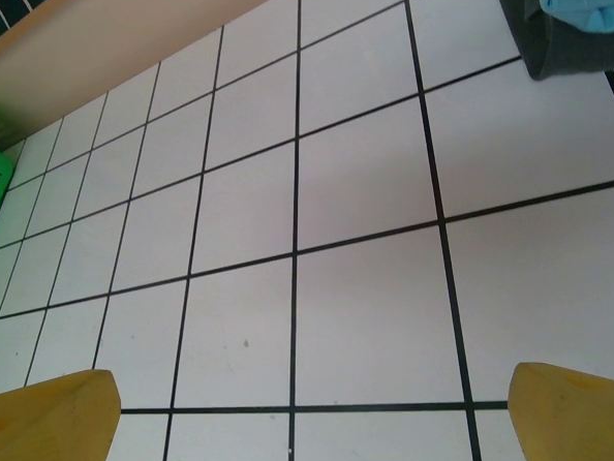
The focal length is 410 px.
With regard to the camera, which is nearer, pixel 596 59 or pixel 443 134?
pixel 596 59

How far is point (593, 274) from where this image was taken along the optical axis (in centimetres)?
19.1

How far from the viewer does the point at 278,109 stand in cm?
35.3

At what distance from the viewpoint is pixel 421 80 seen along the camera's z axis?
28.8 cm

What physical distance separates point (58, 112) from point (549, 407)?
0.692 meters

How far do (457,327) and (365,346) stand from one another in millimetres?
52

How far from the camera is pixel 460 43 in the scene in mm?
283

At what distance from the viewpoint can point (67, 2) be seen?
1.483ft

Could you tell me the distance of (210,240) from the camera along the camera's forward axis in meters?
0.331

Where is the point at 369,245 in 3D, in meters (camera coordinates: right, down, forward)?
(0.039, 0.009, 0.256)

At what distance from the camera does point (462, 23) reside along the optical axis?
289 millimetres

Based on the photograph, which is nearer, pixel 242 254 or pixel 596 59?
pixel 596 59

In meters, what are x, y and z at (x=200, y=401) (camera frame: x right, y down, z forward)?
(-0.073, 0.116, 0.273)

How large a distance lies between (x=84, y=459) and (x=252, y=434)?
0.182m

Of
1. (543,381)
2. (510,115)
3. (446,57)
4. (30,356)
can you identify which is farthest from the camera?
(30,356)

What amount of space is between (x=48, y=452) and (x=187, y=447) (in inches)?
8.80

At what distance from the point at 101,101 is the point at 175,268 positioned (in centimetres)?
33.2

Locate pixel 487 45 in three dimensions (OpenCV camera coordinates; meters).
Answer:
(0.119, -0.122, 0.271)

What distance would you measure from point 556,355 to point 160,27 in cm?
50.0

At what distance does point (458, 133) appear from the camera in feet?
0.841

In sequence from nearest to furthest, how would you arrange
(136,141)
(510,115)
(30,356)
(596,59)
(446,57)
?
(596,59)
(510,115)
(446,57)
(30,356)
(136,141)

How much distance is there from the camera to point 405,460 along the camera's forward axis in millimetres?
199
